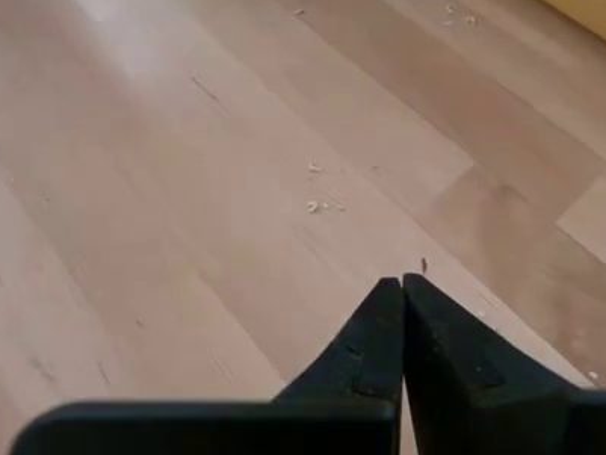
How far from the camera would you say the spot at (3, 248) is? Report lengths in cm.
Roughly 26.1 cm from the viewpoint.
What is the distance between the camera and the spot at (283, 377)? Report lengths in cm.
It's 21.3 cm away.
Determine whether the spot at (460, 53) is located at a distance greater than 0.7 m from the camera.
No.
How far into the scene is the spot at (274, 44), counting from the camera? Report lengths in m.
0.299 m or so.
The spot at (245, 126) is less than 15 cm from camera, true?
No.
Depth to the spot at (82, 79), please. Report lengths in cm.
Estimated at 30.6 cm.
